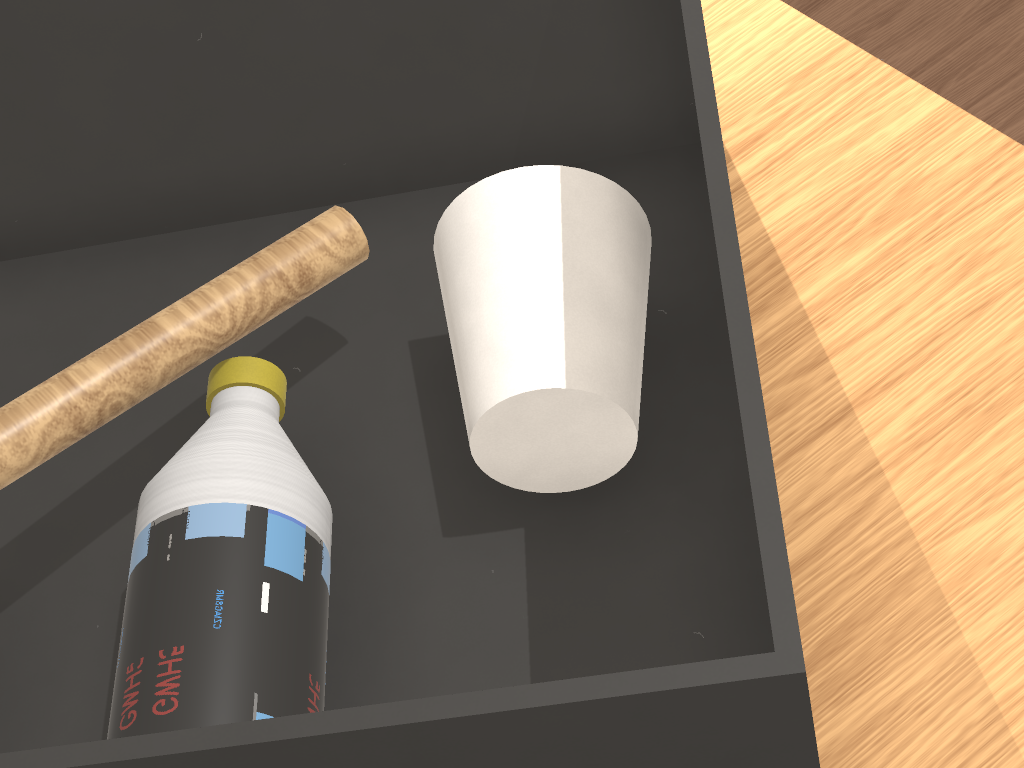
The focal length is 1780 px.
Would you say the surface at (x=853, y=666) or the surface at (x=130, y=461) is farther from the camera? Use a full sentence.
=> Given the surface at (x=853, y=666) and the surface at (x=130, y=461), the farther one from the lens is the surface at (x=130, y=461).
I need to know: is the surface at (x=725, y=20) nearer the camera than the surface at (x=608, y=313) is? Write 1 for yes and 0 for no.
=> 0
Check whether the distance from the camera to the cup at (x=547, y=323) exceeds 1400 millimetres. Write 1 for yes and 0 for no.
=> 0
What distance separates the bottle at (x=227, y=572) from the camera? Use a full sentence.
=> The camera is separated from the bottle at (x=227, y=572) by 589 millimetres.
How far from the camera would you say the surface at (x=621, y=163) is? Use a full sentence.
=> Measured from the camera, the surface at (x=621, y=163) is 774 millimetres away.
Guess how far the surface at (x=562, y=144) is from the lens. Tell me briefly.
=> The surface at (x=562, y=144) is at a depth of 771 millimetres.
In this picture, how far from the camera is the surface at (x=6, y=501)? Tell me briefly.
=> The depth of the surface at (x=6, y=501) is 721 millimetres.
